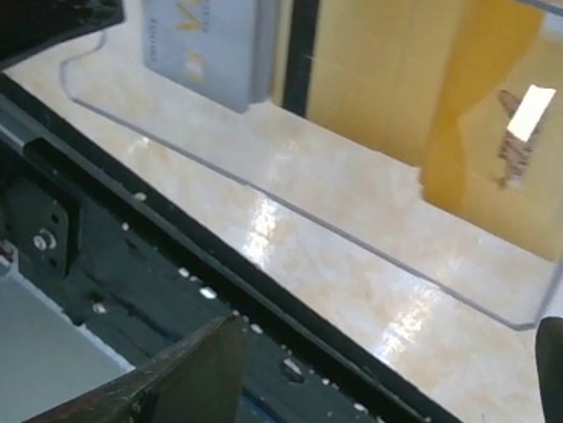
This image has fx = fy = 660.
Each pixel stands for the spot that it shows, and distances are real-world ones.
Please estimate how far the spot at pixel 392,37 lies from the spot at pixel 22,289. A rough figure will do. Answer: Around 371 millimetres
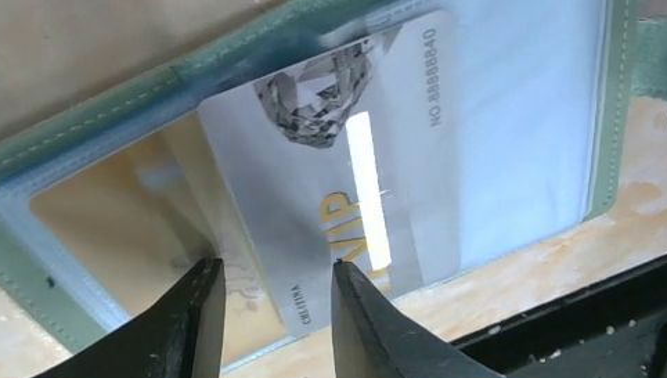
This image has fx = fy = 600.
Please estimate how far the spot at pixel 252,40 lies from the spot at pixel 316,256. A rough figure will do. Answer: Around 63 millimetres
